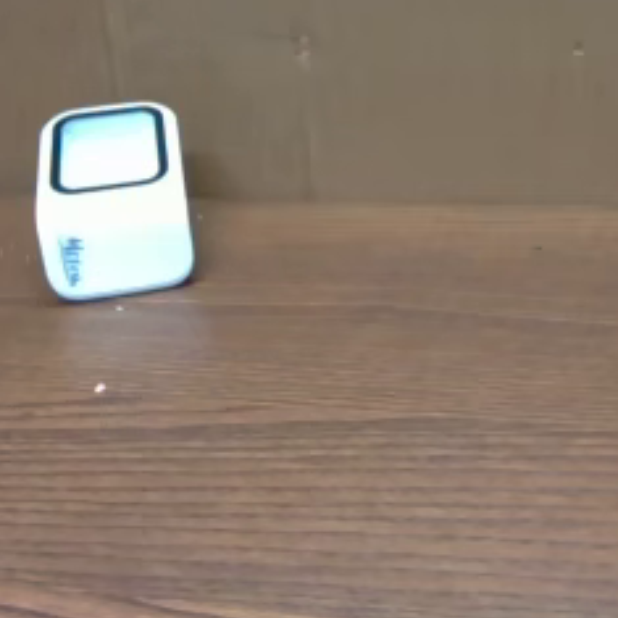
For the white barcode scanner seen at (117, 248), is its width over 20 cm? True or false?
=> False
Estimate depth: the white barcode scanner seen at (117, 248).
=> Around 51.4 cm
